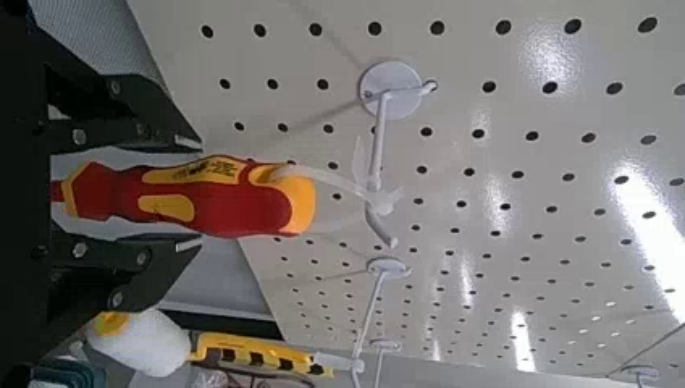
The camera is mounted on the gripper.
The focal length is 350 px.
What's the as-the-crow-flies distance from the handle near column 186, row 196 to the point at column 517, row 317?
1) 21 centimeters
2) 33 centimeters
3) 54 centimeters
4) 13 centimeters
2)
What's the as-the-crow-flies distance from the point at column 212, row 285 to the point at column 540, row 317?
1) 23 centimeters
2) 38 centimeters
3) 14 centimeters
2)
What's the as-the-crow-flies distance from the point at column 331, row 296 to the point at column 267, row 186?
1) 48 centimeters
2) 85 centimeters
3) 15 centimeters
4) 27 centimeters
4)
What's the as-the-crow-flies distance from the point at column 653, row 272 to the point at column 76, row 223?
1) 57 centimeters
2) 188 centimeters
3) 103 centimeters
1)
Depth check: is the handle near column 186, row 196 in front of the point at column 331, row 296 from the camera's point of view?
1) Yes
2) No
1)
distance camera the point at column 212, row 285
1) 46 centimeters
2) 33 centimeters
1)
